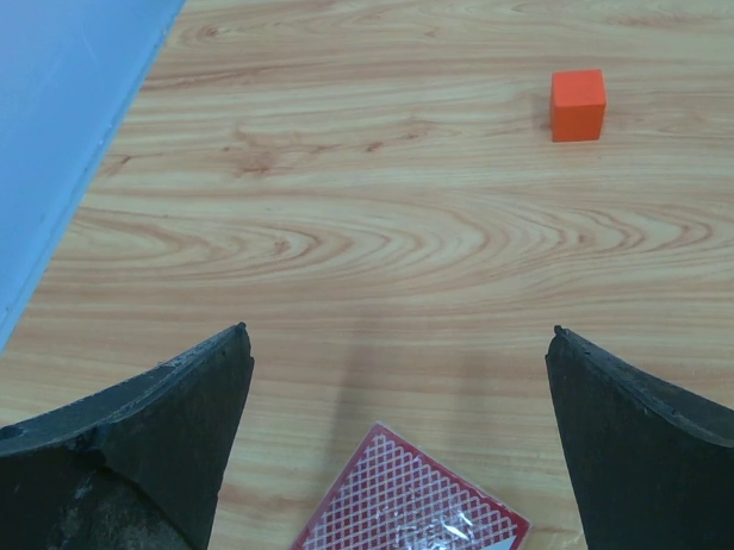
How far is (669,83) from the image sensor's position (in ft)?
0.875

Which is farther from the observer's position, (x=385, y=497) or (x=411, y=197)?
(x=411, y=197)

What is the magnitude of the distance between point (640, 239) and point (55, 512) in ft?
0.763

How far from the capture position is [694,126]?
25.0 centimetres

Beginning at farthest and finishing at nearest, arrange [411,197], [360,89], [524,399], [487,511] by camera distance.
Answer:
1. [360,89]
2. [411,197]
3. [524,399]
4. [487,511]

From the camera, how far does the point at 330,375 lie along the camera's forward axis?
0.227 m

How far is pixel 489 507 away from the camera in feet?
0.553

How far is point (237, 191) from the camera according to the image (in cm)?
29.7

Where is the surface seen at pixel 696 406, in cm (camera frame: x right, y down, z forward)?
(6.0, 2.4, 8.9)

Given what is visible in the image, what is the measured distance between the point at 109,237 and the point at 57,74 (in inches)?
6.10

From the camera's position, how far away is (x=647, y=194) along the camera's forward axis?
0.236 m

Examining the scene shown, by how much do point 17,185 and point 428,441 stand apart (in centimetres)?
31.5

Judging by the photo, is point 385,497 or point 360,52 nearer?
point 385,497

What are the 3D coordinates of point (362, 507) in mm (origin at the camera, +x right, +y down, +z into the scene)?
(-1, 80, 177)

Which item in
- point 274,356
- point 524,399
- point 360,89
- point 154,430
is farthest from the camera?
point 360,89

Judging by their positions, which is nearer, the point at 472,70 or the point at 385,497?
the point at 385,497

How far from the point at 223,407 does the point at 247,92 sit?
0.264 m

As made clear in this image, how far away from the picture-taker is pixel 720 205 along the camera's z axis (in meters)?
0.225

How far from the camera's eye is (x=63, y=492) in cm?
6.9

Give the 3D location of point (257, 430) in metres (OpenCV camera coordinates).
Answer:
(-0.046, 0.066, 0.223)

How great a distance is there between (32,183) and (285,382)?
0.251 meters

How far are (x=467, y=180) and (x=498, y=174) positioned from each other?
16mm

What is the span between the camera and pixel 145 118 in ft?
1.143
